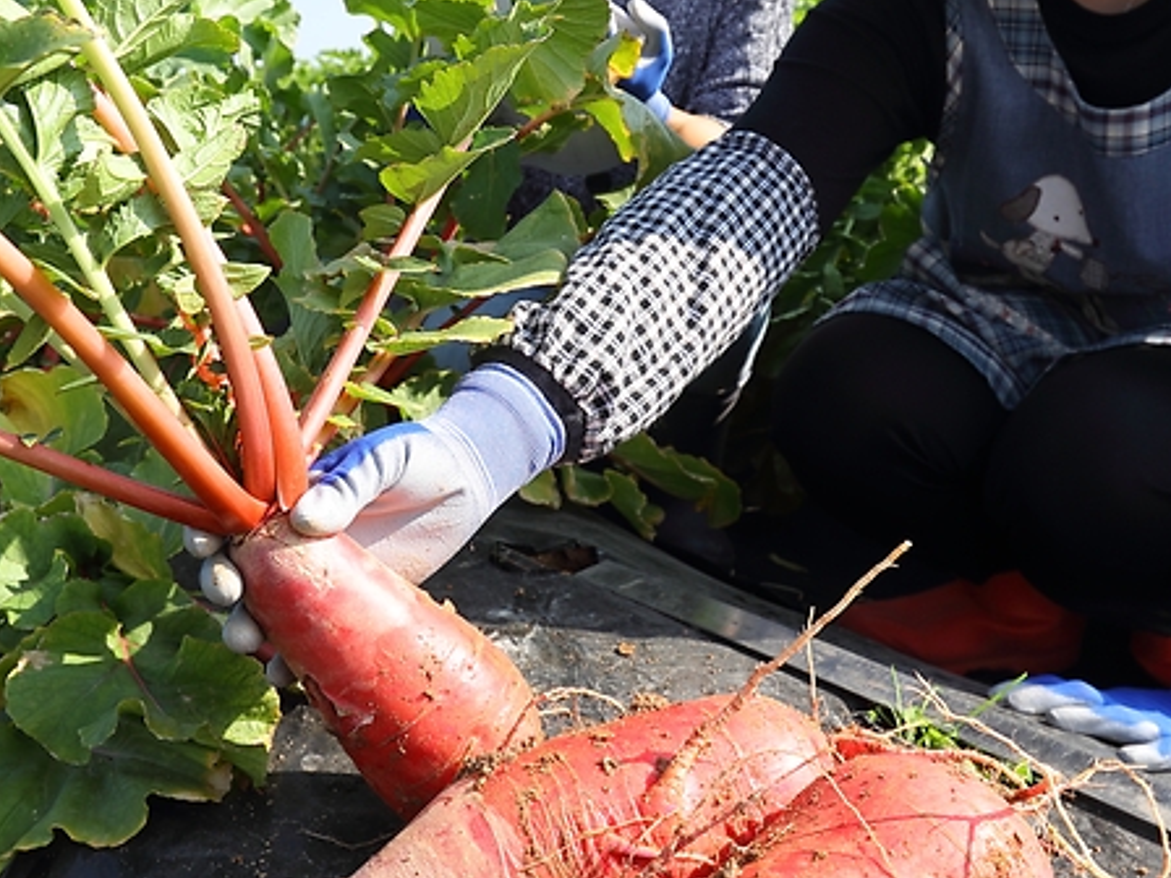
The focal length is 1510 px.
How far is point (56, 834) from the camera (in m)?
0.767
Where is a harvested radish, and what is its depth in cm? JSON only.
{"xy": [544, 863], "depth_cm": 66.4}
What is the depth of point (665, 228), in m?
0.935
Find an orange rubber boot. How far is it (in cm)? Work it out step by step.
Pixel: (973, 625)
Edge pixels: (837, 617), (1083, 633)
Apparent span = sqrt((1083 - 837)^2 + (633 - 617)^2) = 247 px
Actual span: about 18.6 cm
Distance from the camera = focal length * actual span / apparent span = 1510 * 18.6 / 247 = 113.7 cm
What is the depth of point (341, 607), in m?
0.723
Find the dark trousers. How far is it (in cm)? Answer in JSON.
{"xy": [1010, 471], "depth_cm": 104.8}
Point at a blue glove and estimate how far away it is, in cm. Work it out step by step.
Pixel: (411, 487)
Edge pixels: (210, 602), (552, 406)
Apparent span = sqrt((552 - 210)^2 + (602 - 406)^2) = 394 px
Actual span: about 21.9 cm
Distance from the camera = focal length * actual span / apparent span = 1510 * 21.9 / 394 = 83.9 cm
